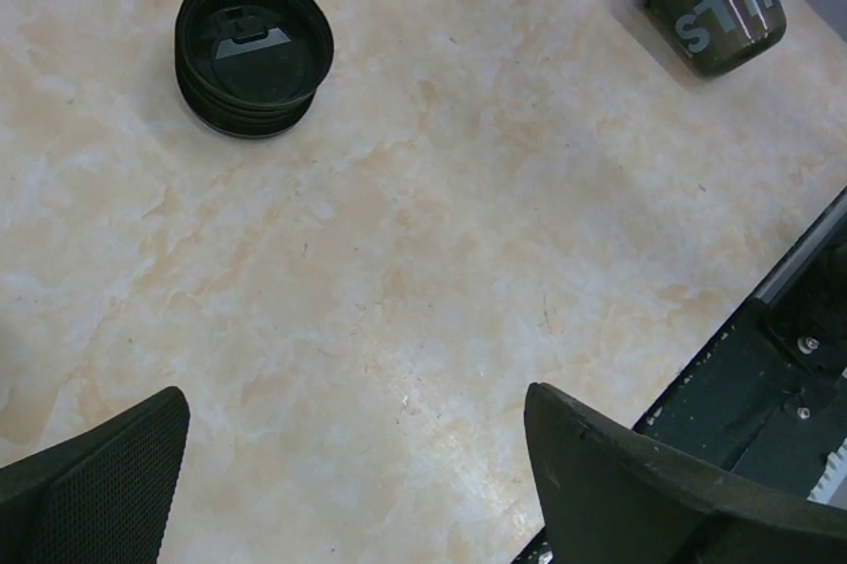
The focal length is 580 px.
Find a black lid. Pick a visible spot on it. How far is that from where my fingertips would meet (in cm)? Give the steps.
Where the fingertips would meet: pixel (355, 399), depth: about 14.9 cm
Black lid: pixel (252, 43), depth: about 35.5 cm
Forward = object depth - fingertip depth = 35.5 - 14.9 = 20.6 cm
Right of the fingertips: about -6.3 cm
Down from the fingertips: about -19.1 cm
Total distance = sqrt(forward^2 + right^2 + down^2) = sqrt(20.6^2 + (-6.3)^2 + (-19.1)^2) = 28.8 cm
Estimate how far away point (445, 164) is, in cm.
42.1
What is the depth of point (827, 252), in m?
0.460
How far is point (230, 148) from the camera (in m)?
0.386
